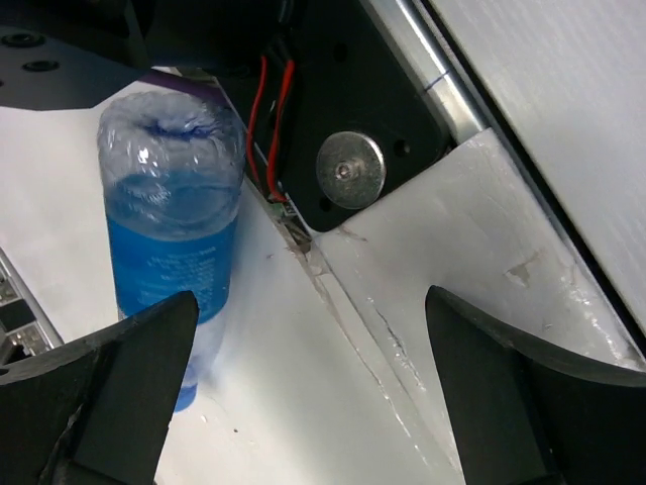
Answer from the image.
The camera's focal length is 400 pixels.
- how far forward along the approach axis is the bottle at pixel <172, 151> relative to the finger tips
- 5.0 centimetres more.
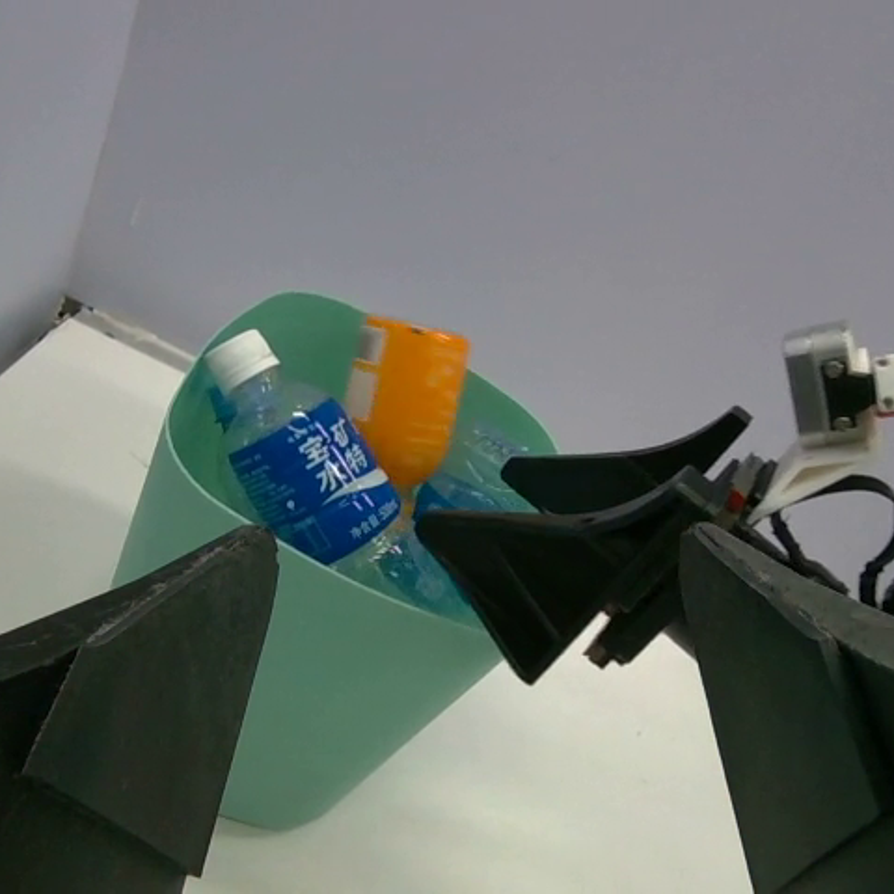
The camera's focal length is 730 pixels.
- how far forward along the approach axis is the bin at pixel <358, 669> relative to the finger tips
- 4.1 centimetres more.
